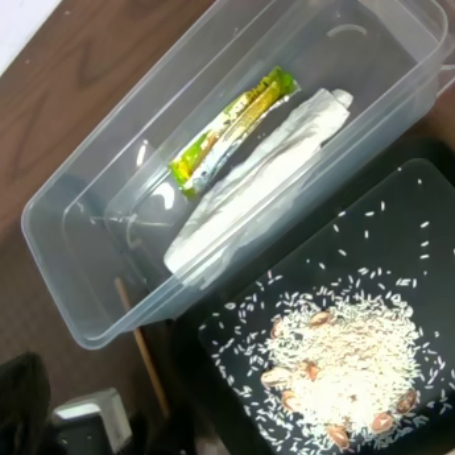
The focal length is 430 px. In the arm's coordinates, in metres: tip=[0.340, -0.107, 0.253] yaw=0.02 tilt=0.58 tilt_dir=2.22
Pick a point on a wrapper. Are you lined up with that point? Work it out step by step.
Wrapper: at (232, 125)
Going straight down, the gripper lands at: (374, 291)
Offset right in the picture ~ -0.109 m
Offset up in the picture ~ 0.133 m
Picture right, in the arm's axes = (cos(yaw), sin(yaw)) = (cos(0.02), sin(0.02)) = (1.000, 0.020)
Picture up, in the arm's axes = (-sin(yaw), cos(yaw)) = (-0.020, 1.000)
Move = offset right * picture right + offset up * picture up = -0.109 * (1.000, 0.020) + 0.133 * (-0.020, 1.000) = (-0.112, 0.131) m
Goal = tip + move = (0.340, -0.107) + (-0.112, 0.131) = (0.228, 0.024) m
Length of the move = sqrt((-0.112)**2 + 0.131**2) = 0.172 m
Lined up (within 0.02 m)? 0.172 >= 0.02, so no
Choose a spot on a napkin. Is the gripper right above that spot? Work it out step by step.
Napkin: at (257, 178)
Going straight down, the gripper lands at: (374, 291)
Offset right in the picture ~ -0.087 m
Offset up in the picture ~ 0.089 m
Picture right, in the arm's axes = (cos(yaw), sin(yaw)) = (cos(0.02), sin(0.02)) = (1.000, 0.020)
Picture up, in the arm's axes = (-sin(yaw), cos(yaw)) = (-0.020, 1.000)
Move = offset right * picture right + offset up * picture up = -0.087 * (1.000, 0.020) + 0.089 * (-0.020, 1.000) = (-0.089, 0.087) m
Goal = tip + move = (0.340, -0.107) + (-0.089, 0.087) = (0.251, -0.020) m
Length of the move = sqrt((-0.089)**2 + 0.087**2) = 0.124 m
Lined up (within 0.02 m)? 0.124 >= 0.02, so no
